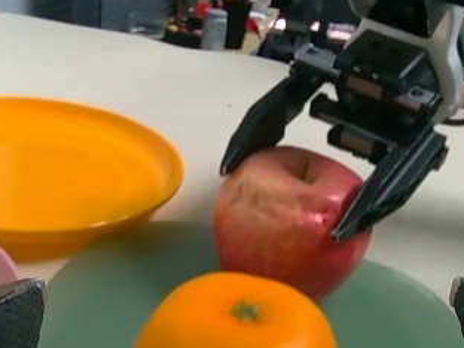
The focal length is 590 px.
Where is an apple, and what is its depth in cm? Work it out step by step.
Location: (280, 204)
Edge pixels: (219, 193), (368, 244)
Size in the image = √((368 - 219)² + (244 - 193)²) = 157 px
Physical size ≈ 7.4 cm
Depth = focal length · physical size / size in the image = 590 · 7.4 / 157 = 27.8 cm
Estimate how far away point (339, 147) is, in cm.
32.2
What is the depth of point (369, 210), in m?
0.257
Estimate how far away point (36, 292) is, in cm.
9.9
